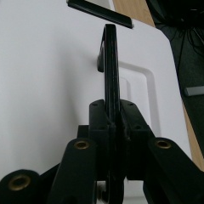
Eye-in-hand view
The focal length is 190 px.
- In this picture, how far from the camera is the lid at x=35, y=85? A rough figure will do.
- 169 millimeters
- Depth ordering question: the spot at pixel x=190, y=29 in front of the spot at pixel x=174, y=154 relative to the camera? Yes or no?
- No
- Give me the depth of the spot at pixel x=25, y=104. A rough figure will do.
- 159 millimeters
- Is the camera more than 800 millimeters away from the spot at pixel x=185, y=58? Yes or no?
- Yes
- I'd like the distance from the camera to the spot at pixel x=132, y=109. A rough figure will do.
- 96 millimeters
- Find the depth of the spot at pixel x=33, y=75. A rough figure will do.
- 172 millimeters
